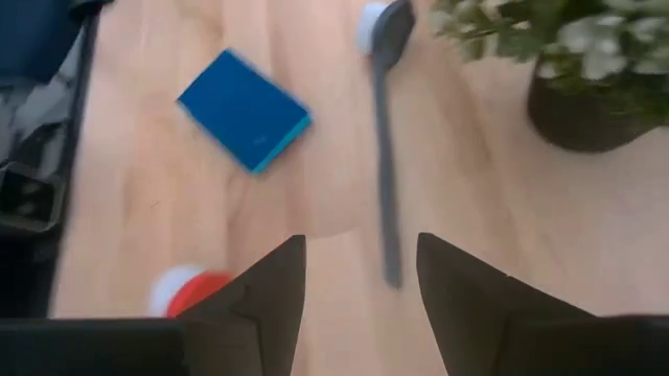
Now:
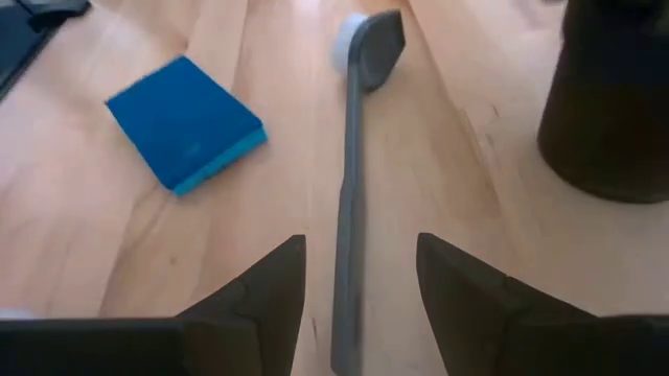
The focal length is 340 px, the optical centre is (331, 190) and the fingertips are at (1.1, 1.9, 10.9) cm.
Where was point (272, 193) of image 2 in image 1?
[325, 165]
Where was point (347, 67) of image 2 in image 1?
[371, 53]
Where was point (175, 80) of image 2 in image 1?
[228, 75]
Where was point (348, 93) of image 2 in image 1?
[373, 76]
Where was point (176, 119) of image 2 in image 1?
[239, 112]
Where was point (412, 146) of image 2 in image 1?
[426, 114]
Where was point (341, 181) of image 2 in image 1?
[375, 150]
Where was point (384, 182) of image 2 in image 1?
[407, 148]
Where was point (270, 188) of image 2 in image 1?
[323, 161]
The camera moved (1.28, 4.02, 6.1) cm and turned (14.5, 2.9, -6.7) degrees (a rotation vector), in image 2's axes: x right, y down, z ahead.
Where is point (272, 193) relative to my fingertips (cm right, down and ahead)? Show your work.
Match in image 1: (325, 165)
Lens distortion: small
Corrected for the turn = (325, 165) rotated by (-14.5, -2.9, 6.7) degrees = (305, 250)
Disparity in y = 250 - 193 = 57 px
Pixels from centre = 250 - 190 = 60 px
Depth = (focal length · move down - pixels from centre · move ahead) / disparity = (340 · 4.02 - 60 · 6.1) / 57 = (1366.8 - 366) / 57 = 1000.8 / 57 = 17.6 cm
Right of the camera = (x - centre x) · depth / focal length = (272 - 331) · 17.6 / 340 = -3.1 cm
Down from the camera = (y - centre y) · depth / focal length = (193 - 190) · 17.6 / 340 = 0.2 cm
From the fingertips = (right, down, depth) - fingertips = (-3.1, 0.2, 17.6) - (1.1, 1.9, 10.9) = (-4.2, -1.7, 6.7) cm
Is that point where the fingertips would close? no
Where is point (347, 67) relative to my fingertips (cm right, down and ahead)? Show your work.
Match in image 1: (371, 53)
Lens distortion: small
Corrected for the turn = (371, 53) rotated by (-14.5, -2.9, 6.7) degrees = (361, 150)
Disparity in y = 150 - 67 = 83 px
Pixels from centre = 150 - 190 = -40 px
Depth = (focal length · move down - pixels from centre · move ahead) / disparity = (340 · 4.02 - (-40) · 6.1) / 83 = (1366.8 - (-244)) / 83 = 1610.8 / 83 = 19.4 cm
Right of the camera = (x - centre x) · depth / focal length = (347 - 331) · 19.4 / 340 = 0.9 cm
Down from the camera = (y - centre y) · depth / focal length = (67 - 190) · 19.4 / 340 = -7.0 cm
From the fingertips = (right, down, depth) - fingertips = (0.9, -7.0, 19.4) - (1.1, 1.9, 10.9) = (-0.2, -8.9, 8.5) cm
Is that point where the fingertips would close? no
